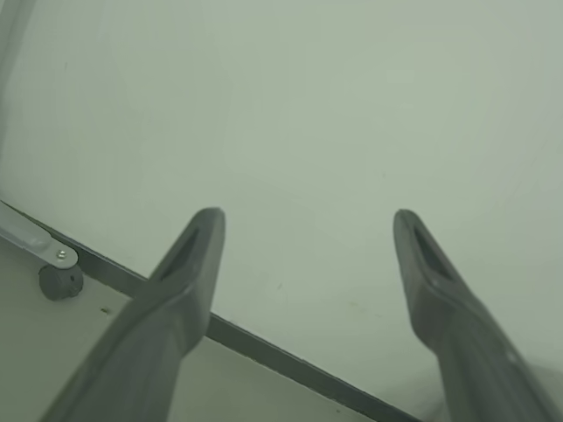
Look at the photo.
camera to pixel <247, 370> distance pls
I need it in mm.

758

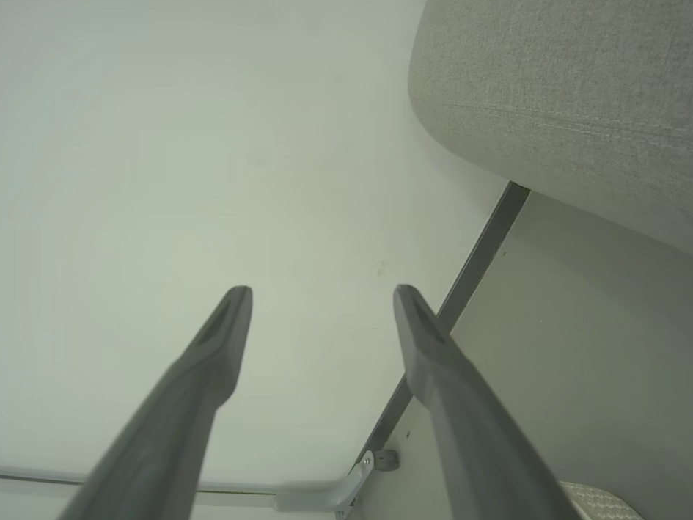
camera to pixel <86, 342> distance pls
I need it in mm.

583

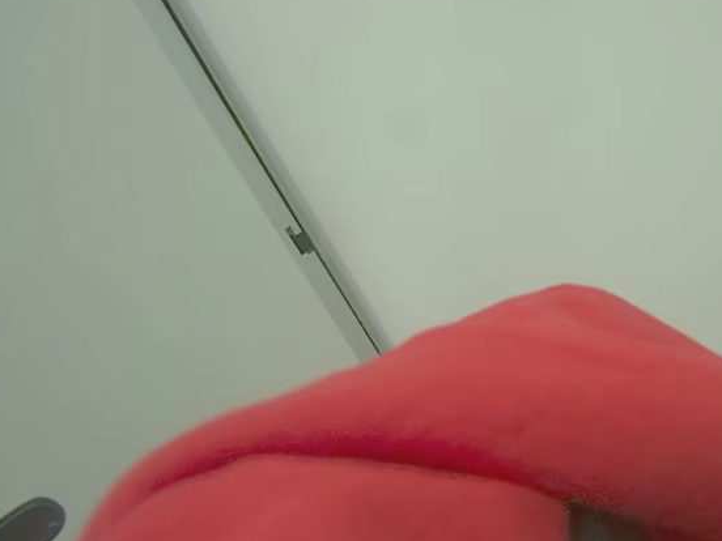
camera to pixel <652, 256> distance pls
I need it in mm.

526

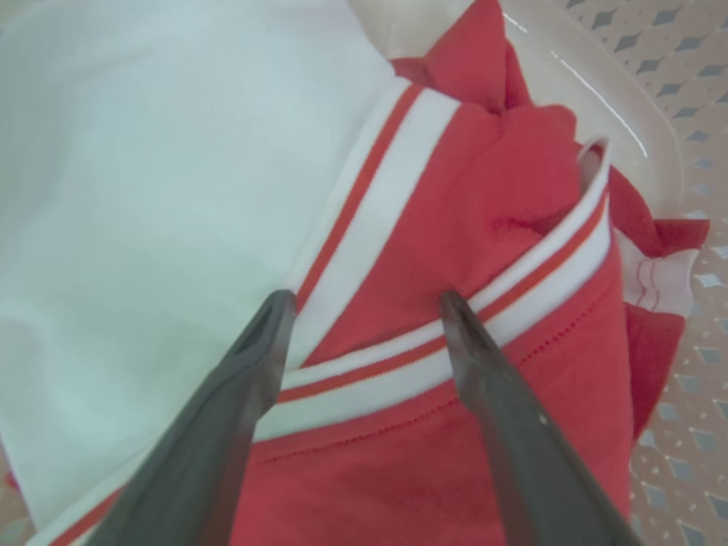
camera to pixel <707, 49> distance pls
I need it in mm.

107

